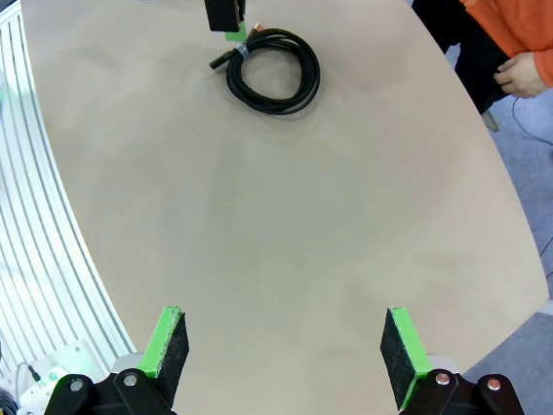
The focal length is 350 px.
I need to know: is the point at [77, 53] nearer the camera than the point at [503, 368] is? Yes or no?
yes
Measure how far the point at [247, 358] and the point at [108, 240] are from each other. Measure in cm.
about 23.6 centimeters
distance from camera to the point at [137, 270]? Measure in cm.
about 42.9 centimeters
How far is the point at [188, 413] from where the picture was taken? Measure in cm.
about 41.2 centimeters
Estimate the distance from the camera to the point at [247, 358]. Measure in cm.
about 42.5 centimeters
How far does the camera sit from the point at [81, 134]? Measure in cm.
about 44.4 centimeters
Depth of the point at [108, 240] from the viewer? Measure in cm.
about 43.1 centimeters
